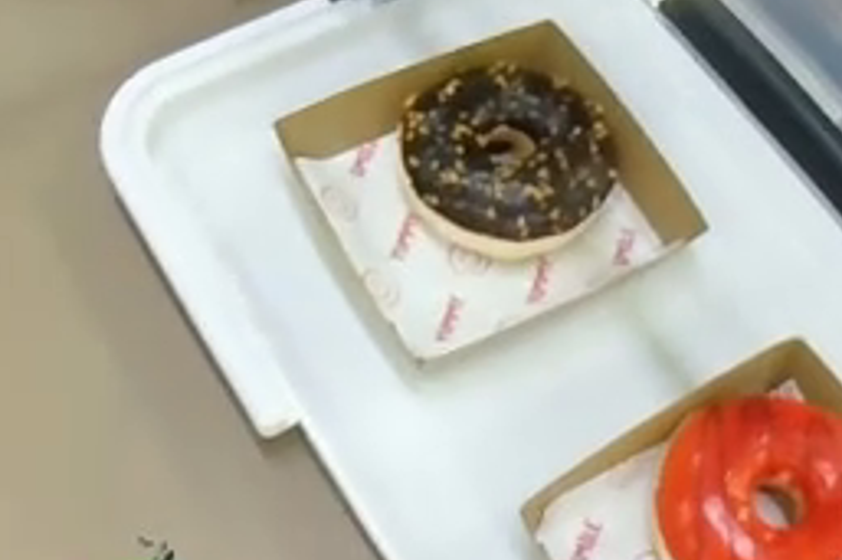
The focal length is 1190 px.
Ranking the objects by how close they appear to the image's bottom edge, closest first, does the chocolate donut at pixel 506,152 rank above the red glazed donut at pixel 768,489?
No
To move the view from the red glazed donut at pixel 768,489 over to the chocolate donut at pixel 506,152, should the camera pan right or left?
Left
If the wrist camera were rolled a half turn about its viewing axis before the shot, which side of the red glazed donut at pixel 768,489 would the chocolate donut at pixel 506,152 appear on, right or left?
Right
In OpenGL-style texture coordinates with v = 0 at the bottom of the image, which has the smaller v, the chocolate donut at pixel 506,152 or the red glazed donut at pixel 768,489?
The red glazed donut
